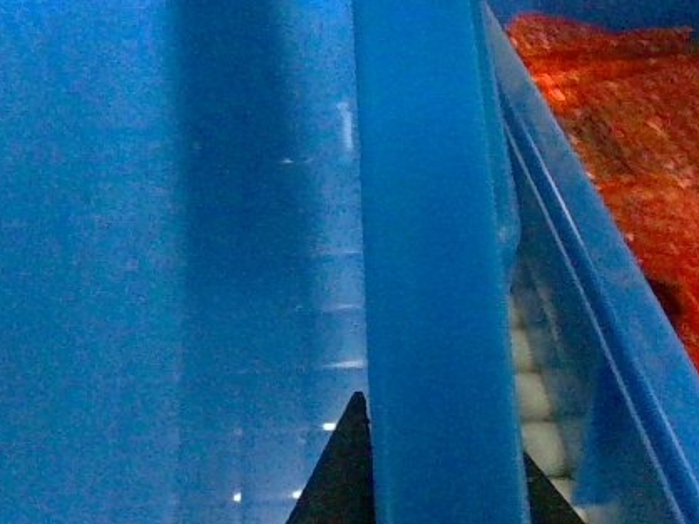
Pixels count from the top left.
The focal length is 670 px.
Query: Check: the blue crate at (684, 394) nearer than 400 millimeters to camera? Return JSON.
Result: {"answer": true}
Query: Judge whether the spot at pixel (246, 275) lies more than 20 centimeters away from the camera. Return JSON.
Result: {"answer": true}
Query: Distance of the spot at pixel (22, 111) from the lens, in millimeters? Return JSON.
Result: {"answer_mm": 274}
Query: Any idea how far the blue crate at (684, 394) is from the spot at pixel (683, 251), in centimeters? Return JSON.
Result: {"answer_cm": 16.6}
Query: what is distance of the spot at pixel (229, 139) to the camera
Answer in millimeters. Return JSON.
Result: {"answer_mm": 264}
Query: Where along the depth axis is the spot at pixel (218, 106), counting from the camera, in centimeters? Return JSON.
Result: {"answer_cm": 26.9}
